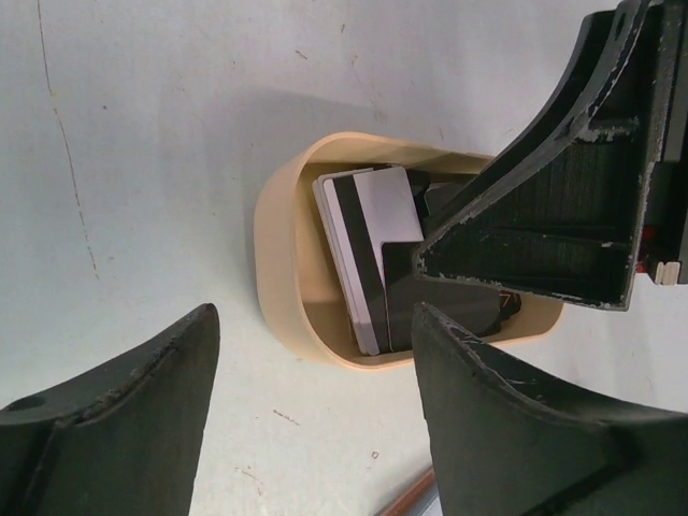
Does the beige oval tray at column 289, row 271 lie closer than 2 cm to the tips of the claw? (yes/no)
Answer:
no
